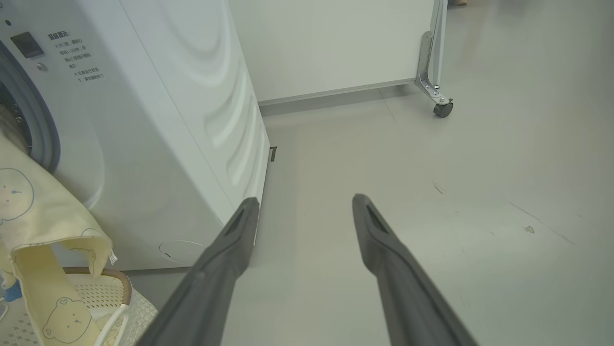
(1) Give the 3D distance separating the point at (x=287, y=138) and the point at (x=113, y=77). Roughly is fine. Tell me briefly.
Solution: roughly 26 inches
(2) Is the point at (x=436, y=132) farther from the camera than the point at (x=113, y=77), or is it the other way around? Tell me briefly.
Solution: Probably the point at (x=436, y=132).
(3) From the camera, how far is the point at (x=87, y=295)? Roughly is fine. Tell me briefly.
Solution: Maybe 18 inches.
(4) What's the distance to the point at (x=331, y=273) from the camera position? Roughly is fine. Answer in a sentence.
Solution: Its depth is about 19 inches.
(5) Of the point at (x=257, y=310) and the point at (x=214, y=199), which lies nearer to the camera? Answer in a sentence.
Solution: That's the point at (x=214, y=199).
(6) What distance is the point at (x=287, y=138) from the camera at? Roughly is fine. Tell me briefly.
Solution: 34 inches, roughly.
